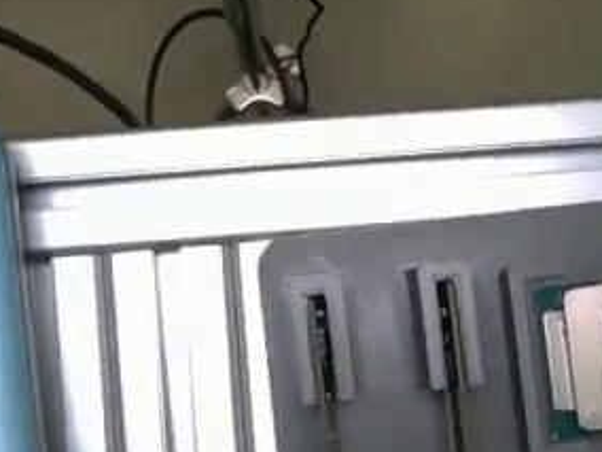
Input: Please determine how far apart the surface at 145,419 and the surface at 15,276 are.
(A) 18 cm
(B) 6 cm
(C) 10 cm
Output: B
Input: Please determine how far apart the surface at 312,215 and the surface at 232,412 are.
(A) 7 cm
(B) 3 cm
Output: A
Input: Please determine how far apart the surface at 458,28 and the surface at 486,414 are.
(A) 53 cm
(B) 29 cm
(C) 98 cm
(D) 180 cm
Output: C
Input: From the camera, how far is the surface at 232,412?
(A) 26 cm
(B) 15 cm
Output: A
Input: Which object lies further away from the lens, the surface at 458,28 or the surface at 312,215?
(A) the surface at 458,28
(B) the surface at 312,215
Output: A
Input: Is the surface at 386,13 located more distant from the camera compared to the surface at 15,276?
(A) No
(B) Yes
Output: B
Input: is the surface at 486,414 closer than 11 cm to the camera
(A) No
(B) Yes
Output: A
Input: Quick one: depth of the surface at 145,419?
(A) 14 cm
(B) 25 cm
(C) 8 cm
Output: B
